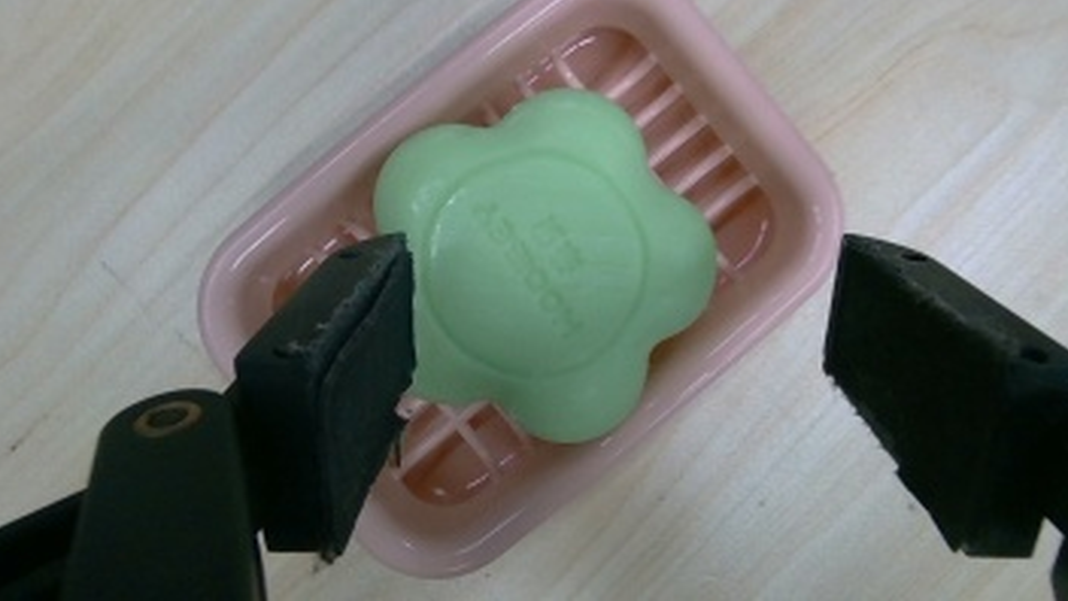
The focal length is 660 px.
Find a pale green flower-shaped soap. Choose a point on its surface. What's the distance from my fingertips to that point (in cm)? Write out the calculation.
Where the fingertips would meet: at (620, 280), depth ≈ 11.4 cm
Pale green flower-shaped soap: at (562, 247), depth ≈ 11.3 cm
Ahead = object depth - fingertip depth = 11.3 - 11.4 = -0.1 cm
Right of the fingertips ≈ -1.0 cm
Down from the fingertips ≈ -0.6 cm
Distance = √(ahead² + right² + down²) = √((-0.1)² + (-1.0)² + (-0.6)²) = 1.2 cm
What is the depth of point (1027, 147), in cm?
17.0
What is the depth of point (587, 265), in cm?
11.3
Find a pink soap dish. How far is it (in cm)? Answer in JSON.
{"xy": [605, 31], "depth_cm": 15.2}
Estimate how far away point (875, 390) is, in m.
0.088
